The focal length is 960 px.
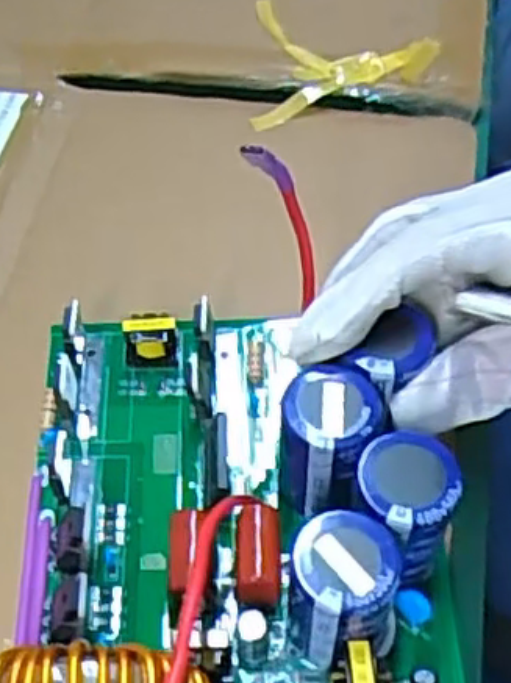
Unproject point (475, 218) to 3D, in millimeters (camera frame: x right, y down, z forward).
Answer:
(65, -37, 298)

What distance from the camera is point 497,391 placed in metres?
0.305

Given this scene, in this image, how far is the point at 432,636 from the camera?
0.302 metres

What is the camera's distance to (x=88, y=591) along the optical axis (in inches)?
12.10

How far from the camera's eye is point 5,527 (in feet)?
1.077

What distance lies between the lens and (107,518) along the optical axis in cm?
32.1

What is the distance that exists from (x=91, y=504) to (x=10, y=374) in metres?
0.073

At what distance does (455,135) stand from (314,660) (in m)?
0.254

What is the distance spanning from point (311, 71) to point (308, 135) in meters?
0.036

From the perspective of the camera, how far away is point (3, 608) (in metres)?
0.313

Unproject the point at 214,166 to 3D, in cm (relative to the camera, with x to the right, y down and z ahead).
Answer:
(-2.0, -8.1, 44.6)

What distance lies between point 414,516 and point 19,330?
18.3 centimetres

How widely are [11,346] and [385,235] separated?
155 mm

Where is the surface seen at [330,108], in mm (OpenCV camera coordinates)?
(33, -107, 446)

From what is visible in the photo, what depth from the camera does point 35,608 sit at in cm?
30.8

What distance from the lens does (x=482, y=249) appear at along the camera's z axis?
29.3 cm

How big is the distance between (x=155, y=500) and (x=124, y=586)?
0.103 feet

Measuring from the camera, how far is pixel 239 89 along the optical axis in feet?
1.475
